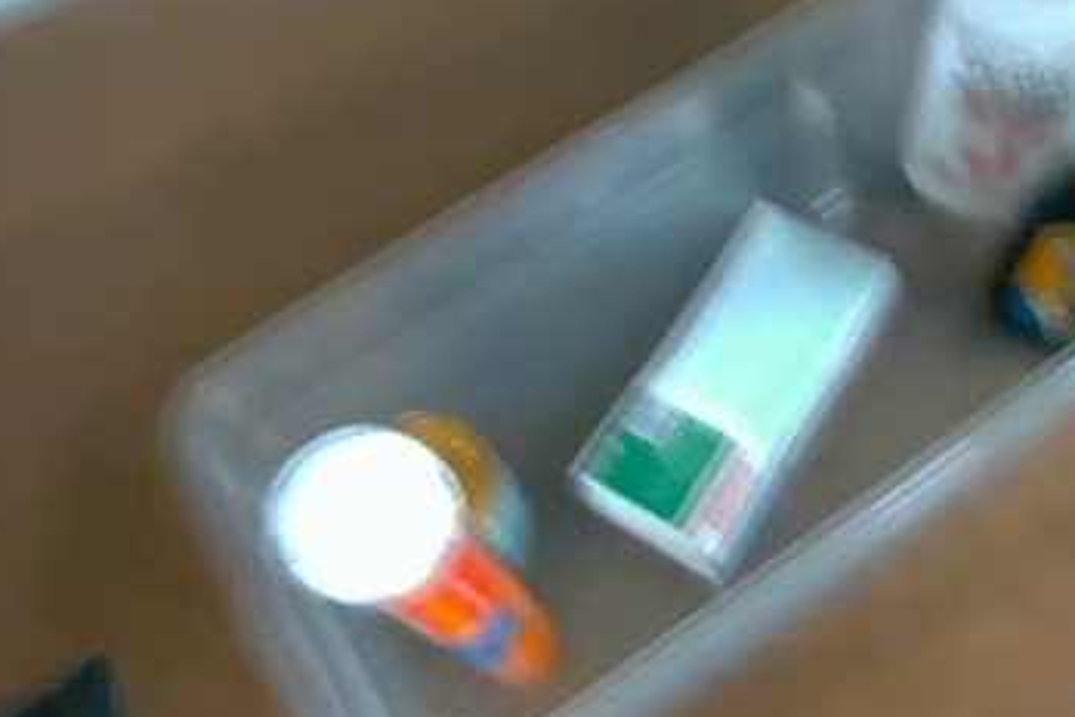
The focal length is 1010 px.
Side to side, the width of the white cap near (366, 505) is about 3.5 centimetres.
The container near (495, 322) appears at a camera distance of 38.3 centimetres.
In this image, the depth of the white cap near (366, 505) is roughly 20.1 centimetres.
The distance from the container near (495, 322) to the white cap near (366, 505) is 18.7 centimetres.
